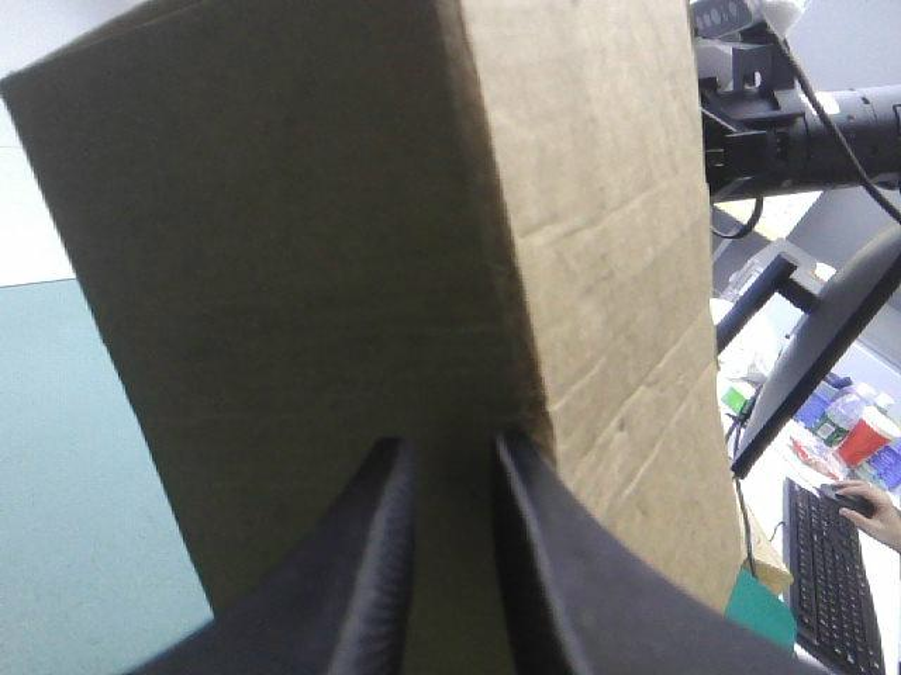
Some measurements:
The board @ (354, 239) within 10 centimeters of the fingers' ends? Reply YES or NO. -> YES
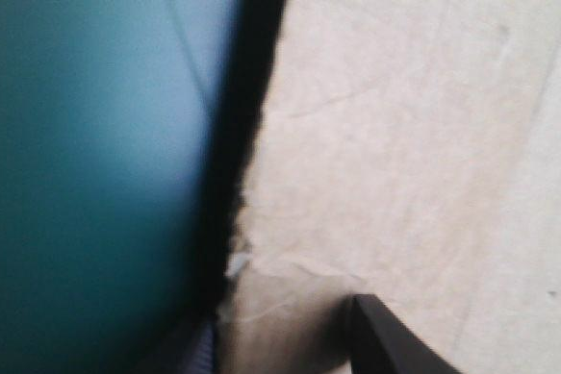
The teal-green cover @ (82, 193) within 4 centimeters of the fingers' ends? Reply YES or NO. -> NO
